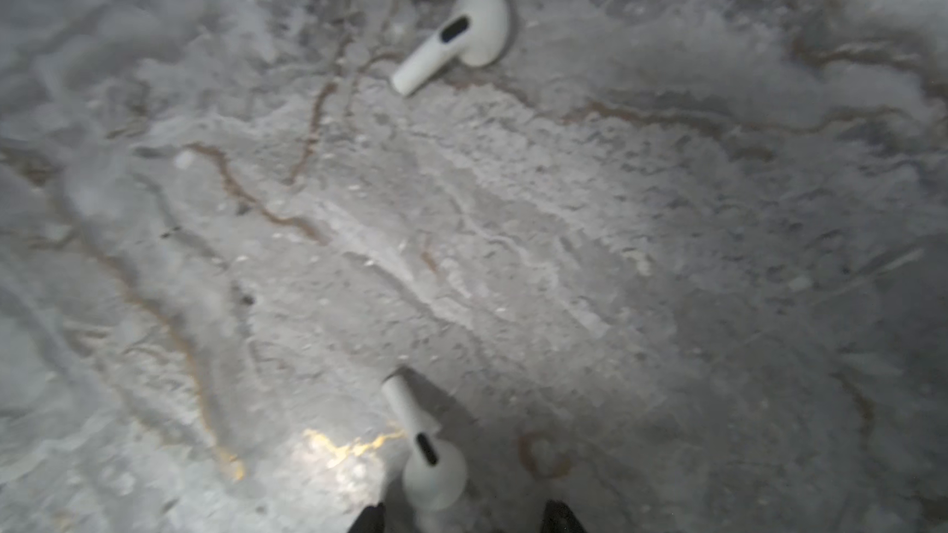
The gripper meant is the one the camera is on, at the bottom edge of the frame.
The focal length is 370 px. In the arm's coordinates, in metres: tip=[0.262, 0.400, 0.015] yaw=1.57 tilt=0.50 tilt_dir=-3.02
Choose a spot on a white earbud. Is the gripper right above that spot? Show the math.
White earbud: pixel (469, 36)
Where the gripper would land: (460, 518)
Offset right in the image: about 0.003 m
Offset up in the image: about 0.112 m
Image right, in the arm's axes = (cos(yaw), sin(yaw)) = (cos(1.57), sin(1.57)) = (0.001, 1.000)
Image up, in the arm's axes = (-sin(yaw), cos(yaw)) = (-1.000, 0.001)
Move = offset right * image right + offset up * image up = 0.003 * (0.001, 1.000) + 0.112 * (-1.000, 0.001) = (-0.112, 0.003) m
New position = tip + move = (0.262, 0.400) + (-0.112, 0.003) = (0.150, 0.403) m
Length of the move = sqrt((-0.112)^2 + 0.003^2) = 0.112 m
Lined up (within 0.02 m)? 0.112 >= 0.02, so no
